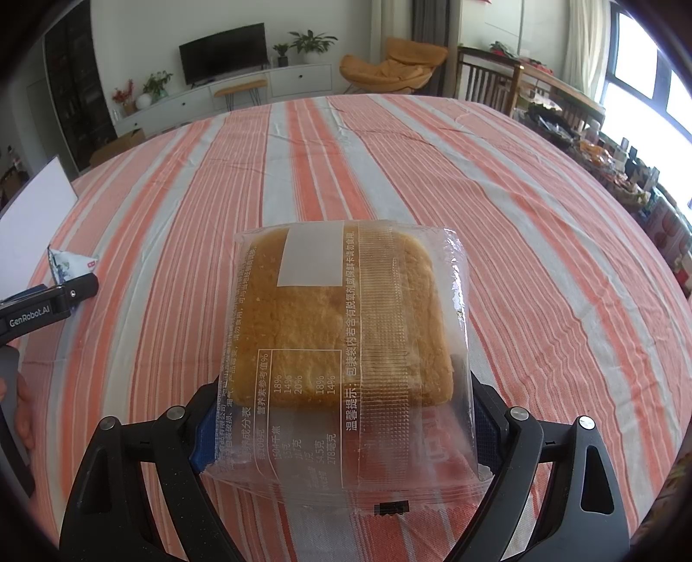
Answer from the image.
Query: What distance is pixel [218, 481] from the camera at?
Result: About 0.083 m.
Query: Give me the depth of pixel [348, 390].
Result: About 0.069 m.
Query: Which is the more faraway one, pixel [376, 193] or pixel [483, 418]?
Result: Pixel [376, 193].
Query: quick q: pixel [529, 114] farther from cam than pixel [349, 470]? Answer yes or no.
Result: Yes.
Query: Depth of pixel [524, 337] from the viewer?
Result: About 0.122 m.
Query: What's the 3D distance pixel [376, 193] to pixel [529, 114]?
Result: About 0.722 m.
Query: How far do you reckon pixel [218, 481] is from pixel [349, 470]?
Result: About 0.069 m.
